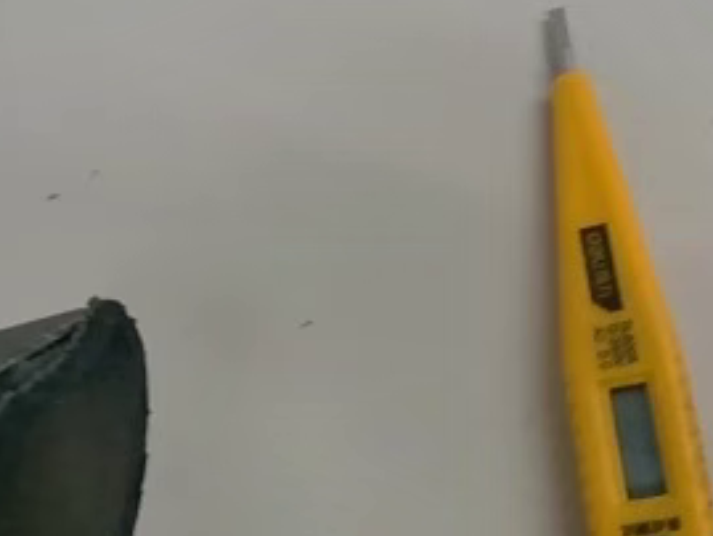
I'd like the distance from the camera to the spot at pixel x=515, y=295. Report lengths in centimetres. Depth: 15.2 centimetres.
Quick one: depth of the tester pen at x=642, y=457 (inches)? The camera is 5.4 inches from the tester pen at x=642, y=457.
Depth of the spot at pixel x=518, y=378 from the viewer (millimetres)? I'd estimate 145 millimetres.
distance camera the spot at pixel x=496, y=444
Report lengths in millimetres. The camera is 140 millimetres from the spot at pixel x=496, y=444.
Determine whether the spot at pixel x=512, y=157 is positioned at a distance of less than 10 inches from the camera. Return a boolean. true
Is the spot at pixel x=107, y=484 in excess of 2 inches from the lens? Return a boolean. true
